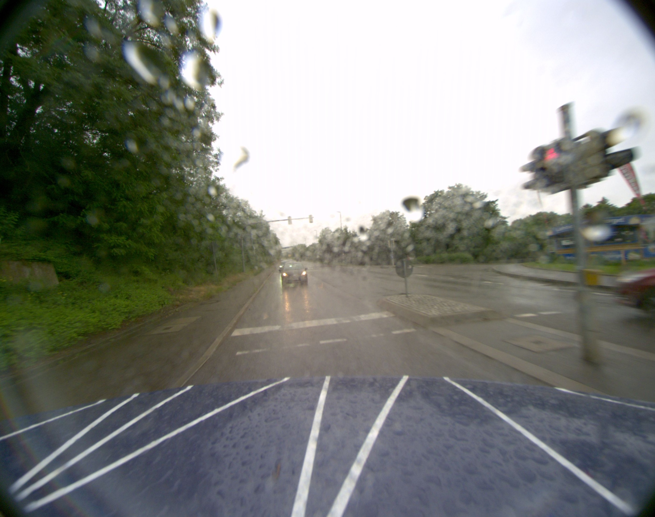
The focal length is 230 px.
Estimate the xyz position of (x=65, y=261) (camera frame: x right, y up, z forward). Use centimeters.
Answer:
(-886, -3, 775)

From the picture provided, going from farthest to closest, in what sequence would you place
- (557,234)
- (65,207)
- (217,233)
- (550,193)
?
(217,233) → (557,234) → (65,207) → (550,193)

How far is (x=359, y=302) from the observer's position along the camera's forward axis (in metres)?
8.54

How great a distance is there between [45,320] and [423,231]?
1774 inches

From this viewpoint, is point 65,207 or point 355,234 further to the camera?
point 355,234

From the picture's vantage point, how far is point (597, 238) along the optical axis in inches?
590

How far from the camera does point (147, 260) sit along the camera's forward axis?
11.6m

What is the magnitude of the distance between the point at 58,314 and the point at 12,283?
94.9 inches

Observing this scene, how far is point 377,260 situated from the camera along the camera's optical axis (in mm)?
44030

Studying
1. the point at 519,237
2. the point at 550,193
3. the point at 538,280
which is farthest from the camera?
the point at 519,237

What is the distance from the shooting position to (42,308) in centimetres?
550

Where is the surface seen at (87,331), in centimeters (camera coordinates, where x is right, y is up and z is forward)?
(-506, -147, 482)

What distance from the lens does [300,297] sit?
10403 millimetres

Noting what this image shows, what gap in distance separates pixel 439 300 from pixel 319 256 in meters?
65.4

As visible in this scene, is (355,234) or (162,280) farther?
(355,234)

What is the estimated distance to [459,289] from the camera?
1021 cm

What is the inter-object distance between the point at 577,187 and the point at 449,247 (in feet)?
133

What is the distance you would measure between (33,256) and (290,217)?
68.0 ft

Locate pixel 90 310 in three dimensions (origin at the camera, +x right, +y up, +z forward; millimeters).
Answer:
(-5998, -1241, 5785)

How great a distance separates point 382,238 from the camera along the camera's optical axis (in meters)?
43.6

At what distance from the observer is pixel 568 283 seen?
9020 mm

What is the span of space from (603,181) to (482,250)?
3770cm

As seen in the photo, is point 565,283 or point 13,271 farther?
point 565,283
